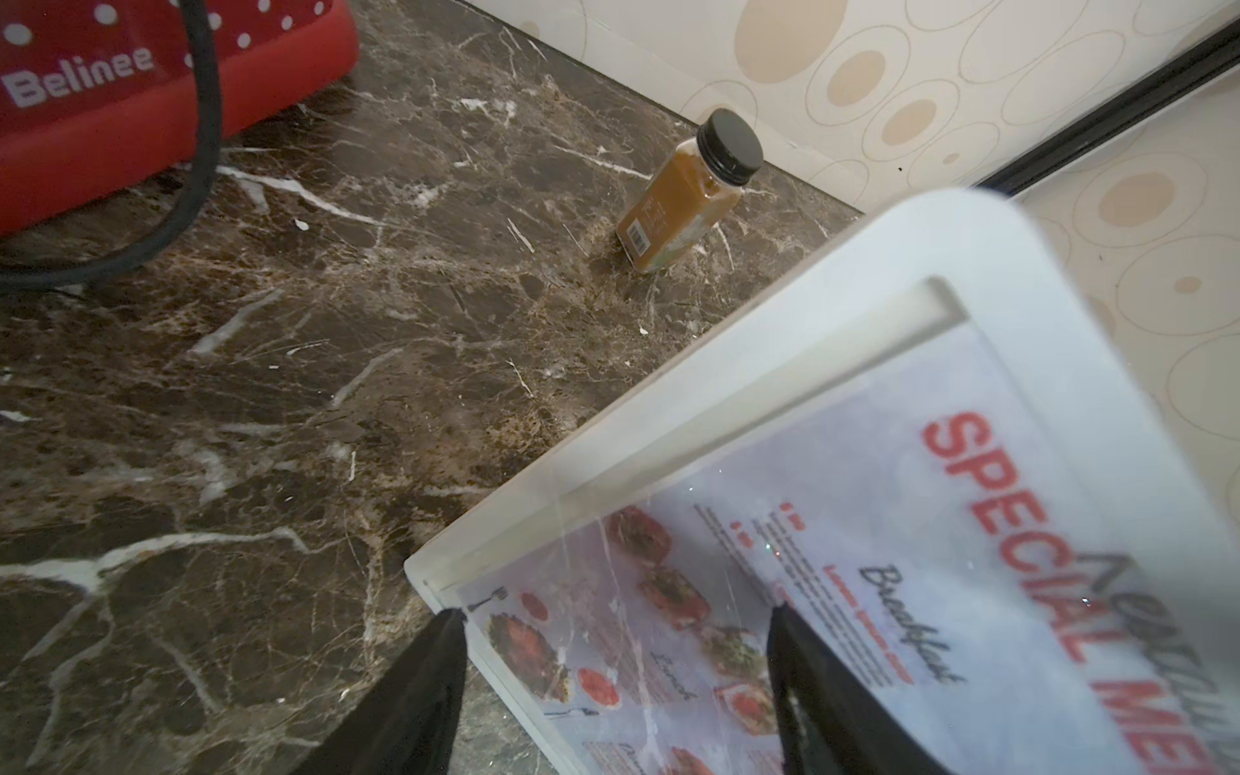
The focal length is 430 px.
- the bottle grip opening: 49mm
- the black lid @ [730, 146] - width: 41mm
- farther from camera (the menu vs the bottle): the bottle
